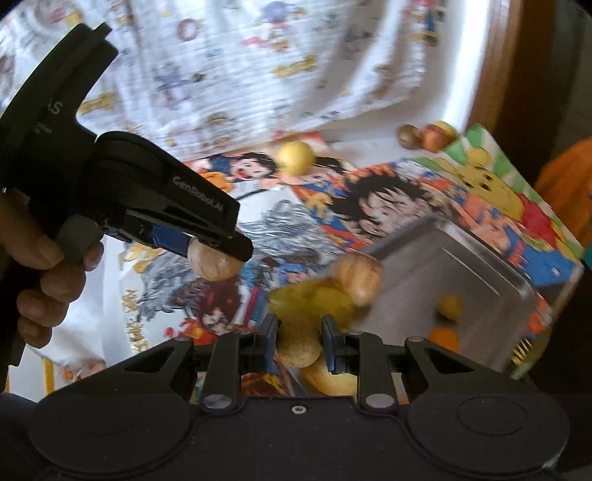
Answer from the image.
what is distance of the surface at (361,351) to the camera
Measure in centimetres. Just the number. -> 8.1
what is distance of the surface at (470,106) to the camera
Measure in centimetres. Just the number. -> 47.6
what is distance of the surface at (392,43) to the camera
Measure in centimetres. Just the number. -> 35.3
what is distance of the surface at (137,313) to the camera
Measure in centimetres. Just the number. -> 23.2
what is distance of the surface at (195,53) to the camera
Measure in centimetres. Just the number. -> 27.5
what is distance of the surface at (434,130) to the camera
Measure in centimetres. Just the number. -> 49.3
